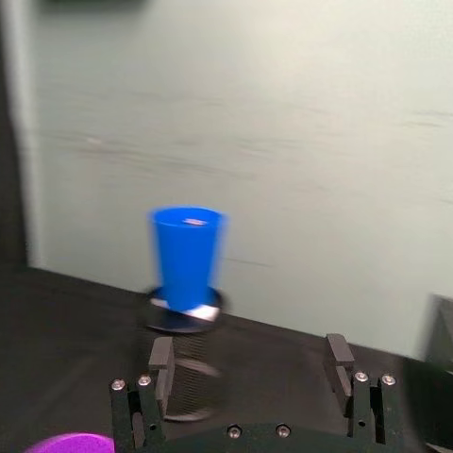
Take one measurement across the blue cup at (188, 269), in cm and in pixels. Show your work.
Real size: about 9.3 cm
Edge pixels: (188, 207), (188, 310)
Apparent size = 310 - 207 = 103 px
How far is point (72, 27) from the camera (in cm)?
79.2
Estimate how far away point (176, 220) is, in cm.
33.8
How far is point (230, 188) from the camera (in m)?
0.771
